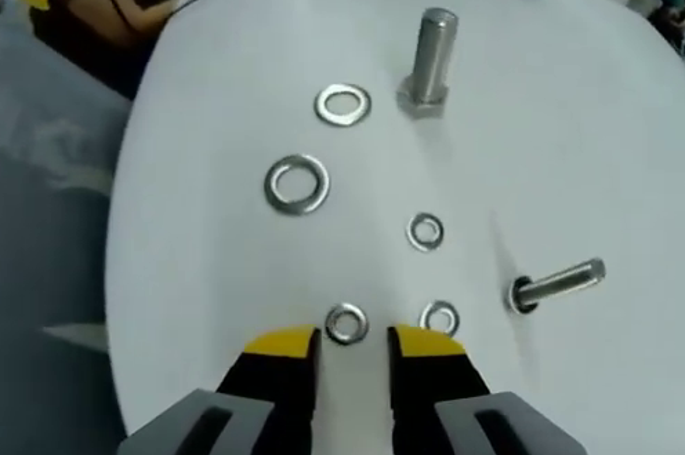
- breadth of the small silver metal washer seen at (292,207) (centimetres): 3.6
